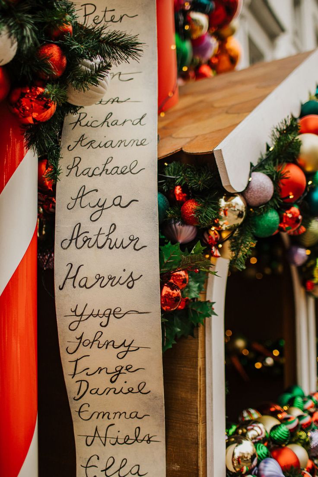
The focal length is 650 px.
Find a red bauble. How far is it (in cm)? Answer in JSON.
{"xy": [31, 105], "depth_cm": 125.0}
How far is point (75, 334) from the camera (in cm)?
137.9
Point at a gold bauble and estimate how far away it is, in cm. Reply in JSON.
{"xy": [231, 211], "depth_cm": 147.4}
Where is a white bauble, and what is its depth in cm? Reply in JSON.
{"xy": [89, 92], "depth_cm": 134.0}
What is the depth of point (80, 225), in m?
1.410
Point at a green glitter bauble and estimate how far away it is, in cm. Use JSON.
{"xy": [162, 207], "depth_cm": 147.7}
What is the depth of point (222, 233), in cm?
151.6
